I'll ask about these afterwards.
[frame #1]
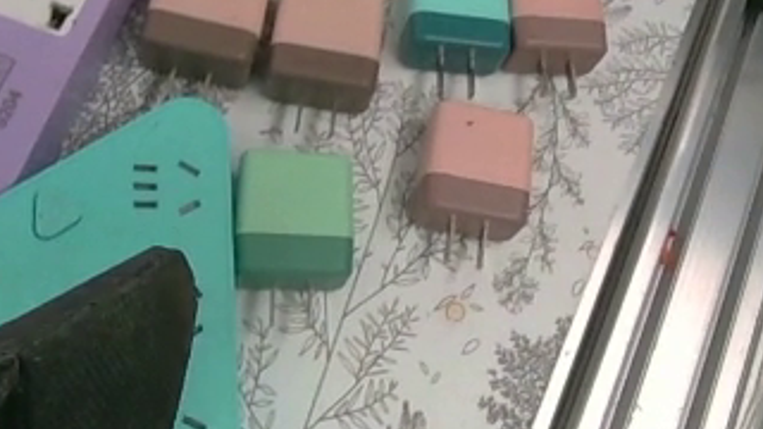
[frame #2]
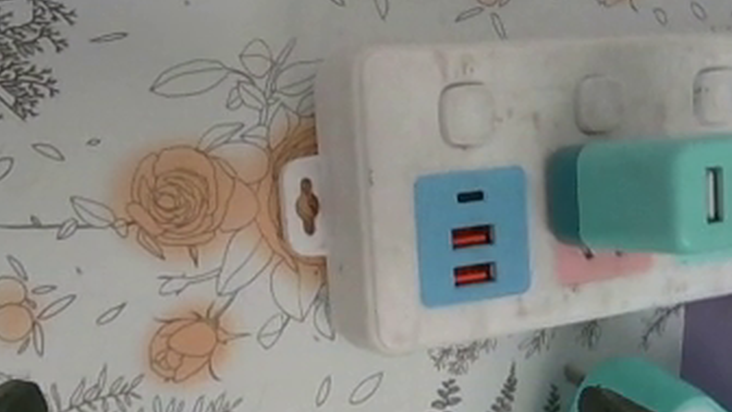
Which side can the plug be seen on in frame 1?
left
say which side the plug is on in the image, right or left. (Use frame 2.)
right
